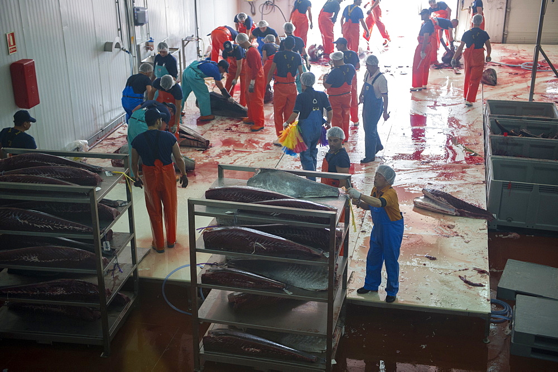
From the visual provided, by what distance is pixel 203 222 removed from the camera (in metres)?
7.46

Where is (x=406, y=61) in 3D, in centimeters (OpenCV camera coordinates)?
(409, -401, 1750)

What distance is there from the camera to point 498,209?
25.3ft

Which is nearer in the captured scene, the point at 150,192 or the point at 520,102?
the point at 150,192

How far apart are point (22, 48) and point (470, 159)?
763cm

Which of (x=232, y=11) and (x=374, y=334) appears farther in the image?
(x=232, y=11)

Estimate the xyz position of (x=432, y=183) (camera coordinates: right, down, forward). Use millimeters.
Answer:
(2498, -45, 8891)

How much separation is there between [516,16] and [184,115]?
13480 millimetres

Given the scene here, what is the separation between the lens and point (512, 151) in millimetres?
9047

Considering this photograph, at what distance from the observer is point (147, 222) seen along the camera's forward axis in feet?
24.9

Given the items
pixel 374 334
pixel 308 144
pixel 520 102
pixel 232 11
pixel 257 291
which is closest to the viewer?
pixel 257 291

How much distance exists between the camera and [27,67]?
788cm

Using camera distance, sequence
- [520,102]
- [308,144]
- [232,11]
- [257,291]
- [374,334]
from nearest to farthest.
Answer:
[257,291] < [374,334] < [308,144] < [520,102] < [232,11]

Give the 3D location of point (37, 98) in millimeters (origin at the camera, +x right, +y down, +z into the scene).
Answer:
(-3620, -1306, 8180)

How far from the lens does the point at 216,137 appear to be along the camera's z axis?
11109mm

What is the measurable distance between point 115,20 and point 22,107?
3.98 metres

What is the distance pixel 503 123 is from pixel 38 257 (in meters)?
8.21

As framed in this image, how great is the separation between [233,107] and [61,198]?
7.59 m

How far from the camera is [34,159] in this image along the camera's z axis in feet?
18.2

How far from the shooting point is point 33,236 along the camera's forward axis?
5.28m

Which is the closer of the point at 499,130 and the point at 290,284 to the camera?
the point at 290,284

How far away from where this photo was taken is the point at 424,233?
7.30 meters

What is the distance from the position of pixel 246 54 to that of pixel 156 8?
3.32 metres
